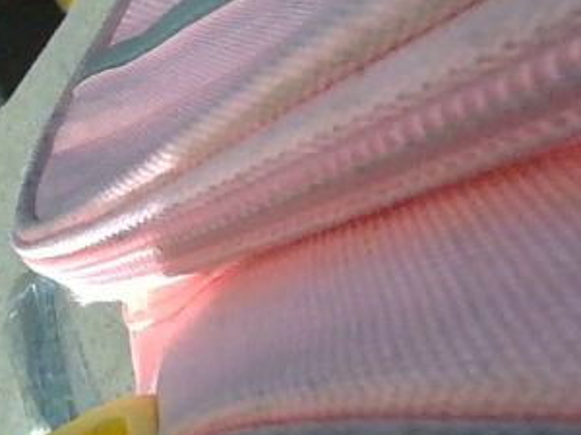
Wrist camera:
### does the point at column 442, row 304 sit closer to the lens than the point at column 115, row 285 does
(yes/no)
yes

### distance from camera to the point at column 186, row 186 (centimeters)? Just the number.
9.6

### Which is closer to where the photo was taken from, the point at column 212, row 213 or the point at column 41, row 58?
point at column 212, row 213

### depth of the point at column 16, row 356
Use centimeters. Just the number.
53.8

